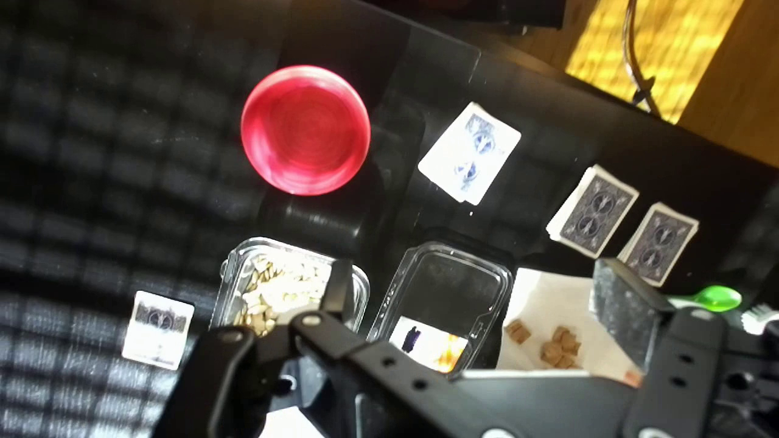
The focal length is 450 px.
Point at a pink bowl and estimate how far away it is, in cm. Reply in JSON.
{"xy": [305, 131], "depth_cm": 47.1}
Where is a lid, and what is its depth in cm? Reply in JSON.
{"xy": [456, 285], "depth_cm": 52.7}
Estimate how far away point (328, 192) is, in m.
0.49
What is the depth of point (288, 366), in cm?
11.2
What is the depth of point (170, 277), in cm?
51.4
